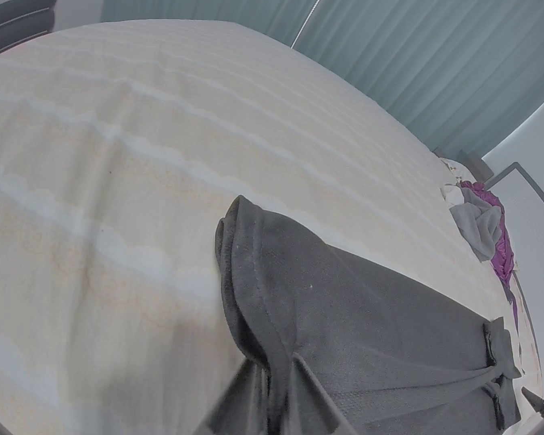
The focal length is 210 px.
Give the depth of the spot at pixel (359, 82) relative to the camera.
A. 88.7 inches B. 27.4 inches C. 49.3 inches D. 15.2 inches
C
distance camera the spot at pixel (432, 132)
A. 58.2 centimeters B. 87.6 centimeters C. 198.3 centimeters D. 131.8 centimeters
D
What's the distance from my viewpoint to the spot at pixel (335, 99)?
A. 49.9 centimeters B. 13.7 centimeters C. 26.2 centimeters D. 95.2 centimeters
A
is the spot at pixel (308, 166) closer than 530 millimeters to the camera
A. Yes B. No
A
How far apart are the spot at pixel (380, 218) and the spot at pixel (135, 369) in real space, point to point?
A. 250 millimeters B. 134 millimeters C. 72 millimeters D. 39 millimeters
A
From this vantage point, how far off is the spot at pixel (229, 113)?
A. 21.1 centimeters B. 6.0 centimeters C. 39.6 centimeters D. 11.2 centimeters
A
